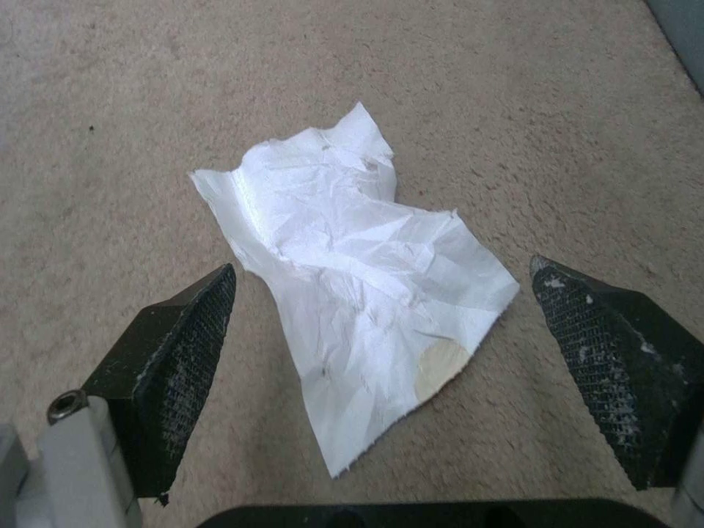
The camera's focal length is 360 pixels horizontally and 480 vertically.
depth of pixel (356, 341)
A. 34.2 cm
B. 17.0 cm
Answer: B
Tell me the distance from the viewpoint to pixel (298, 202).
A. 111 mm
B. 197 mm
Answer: B
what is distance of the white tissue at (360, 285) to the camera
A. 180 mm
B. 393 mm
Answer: A
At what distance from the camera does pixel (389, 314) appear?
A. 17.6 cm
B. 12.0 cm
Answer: A
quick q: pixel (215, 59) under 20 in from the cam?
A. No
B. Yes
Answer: B
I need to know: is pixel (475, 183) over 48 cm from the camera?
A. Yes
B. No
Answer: B
